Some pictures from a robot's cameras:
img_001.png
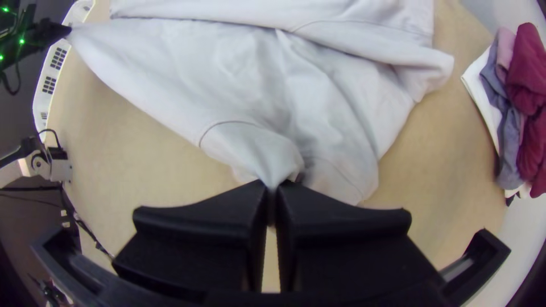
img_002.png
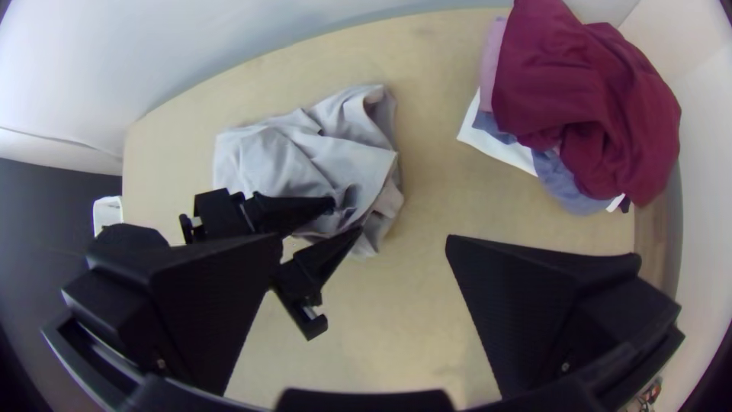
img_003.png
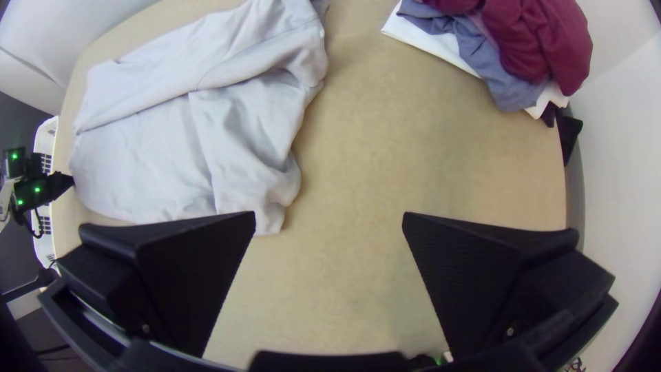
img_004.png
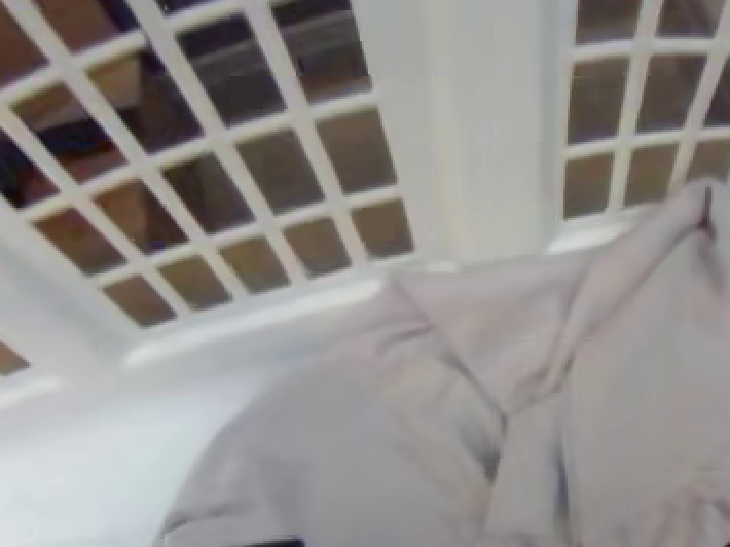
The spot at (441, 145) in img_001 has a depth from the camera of 180 millimetres.
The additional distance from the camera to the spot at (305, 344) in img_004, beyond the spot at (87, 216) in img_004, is 66 millimetres.
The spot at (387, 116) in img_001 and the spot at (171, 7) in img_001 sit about 318 millimetres from each other.
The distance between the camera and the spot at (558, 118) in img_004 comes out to 184 millimetres.
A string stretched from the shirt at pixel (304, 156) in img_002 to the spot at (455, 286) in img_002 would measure 253 millimetres.
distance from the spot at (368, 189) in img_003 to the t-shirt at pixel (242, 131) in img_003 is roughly 152 millimetres
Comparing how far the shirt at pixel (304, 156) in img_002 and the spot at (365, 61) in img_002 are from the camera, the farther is the spot at (365, 61) in img_002.
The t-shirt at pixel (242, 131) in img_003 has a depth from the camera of 247 millimetres.
